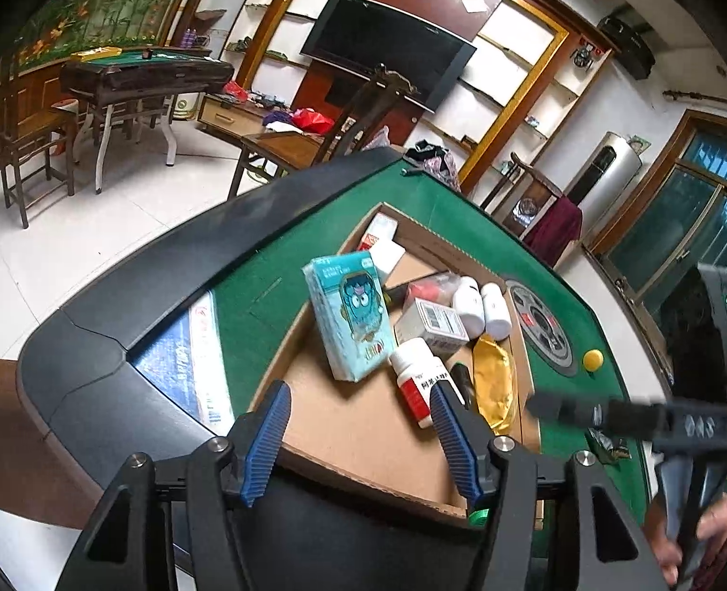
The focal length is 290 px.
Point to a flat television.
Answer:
(390, 45)

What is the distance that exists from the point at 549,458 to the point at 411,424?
0.412 ft

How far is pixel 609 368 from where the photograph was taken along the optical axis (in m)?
0.53

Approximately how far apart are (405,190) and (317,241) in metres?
0.32

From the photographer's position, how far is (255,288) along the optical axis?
21.0 centimetres

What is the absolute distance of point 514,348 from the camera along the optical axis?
28.0cm

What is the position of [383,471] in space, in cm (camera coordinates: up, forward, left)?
(-10.4, 15.1, -1.2)

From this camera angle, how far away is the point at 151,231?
3.555 ft

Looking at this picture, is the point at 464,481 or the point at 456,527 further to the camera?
the point at 456,527

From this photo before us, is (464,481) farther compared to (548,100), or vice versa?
(548,100)

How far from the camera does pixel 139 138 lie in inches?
59.12

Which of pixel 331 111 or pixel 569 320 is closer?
pixel 569 320

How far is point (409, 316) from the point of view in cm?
22.2

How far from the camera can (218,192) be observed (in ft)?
4.93

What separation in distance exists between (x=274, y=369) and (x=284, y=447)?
0.04 m

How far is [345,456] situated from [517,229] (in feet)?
4.86

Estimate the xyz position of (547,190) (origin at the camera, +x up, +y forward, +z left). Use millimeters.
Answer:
(532, 1192, -913)

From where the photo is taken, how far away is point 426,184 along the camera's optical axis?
0.67 metres

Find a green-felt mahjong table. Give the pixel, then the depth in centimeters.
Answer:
(463, 211), 65.6 centimeters
